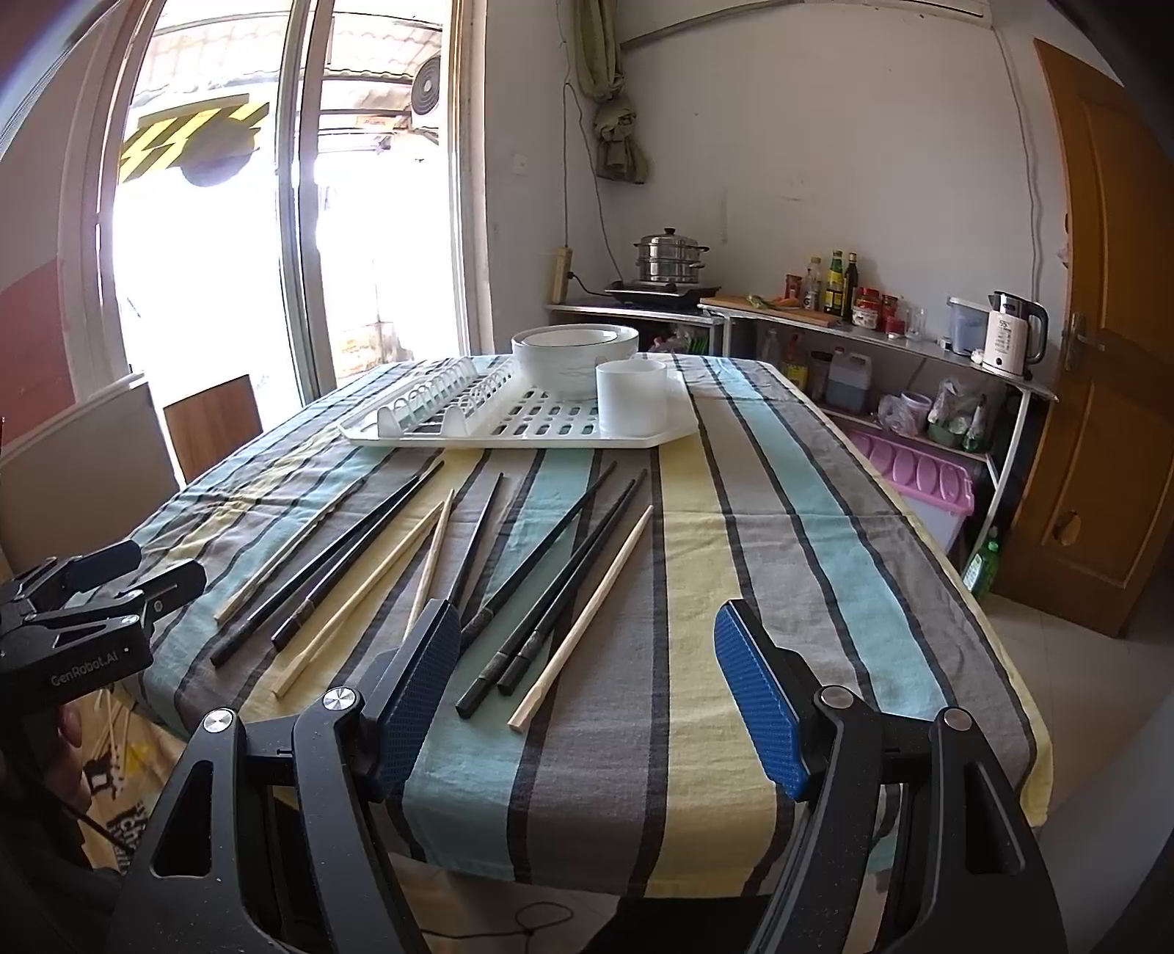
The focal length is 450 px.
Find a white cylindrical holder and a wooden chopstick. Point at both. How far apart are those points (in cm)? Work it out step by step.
White cylindrical holder: pixel (633, 389), depth ≈ 39.7 cm
Wooden chopstick: pixel (519, 720), depth ≈ 17.4 cm
Offset across the image ≈ 20.2 cm
Depth offset = 39.7 - 17.4 = 22.3 cm
Distance = √(offset across the image² + depth offset²) = √(20.2² + 22.3²) = 30.1 cm
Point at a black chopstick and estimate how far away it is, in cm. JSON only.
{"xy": [588, 548], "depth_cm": 28.5}
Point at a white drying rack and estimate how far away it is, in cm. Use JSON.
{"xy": [422, 412], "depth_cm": 49.8}
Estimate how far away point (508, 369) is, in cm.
59.9
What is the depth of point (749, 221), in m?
1.508
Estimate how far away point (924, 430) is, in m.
1.260
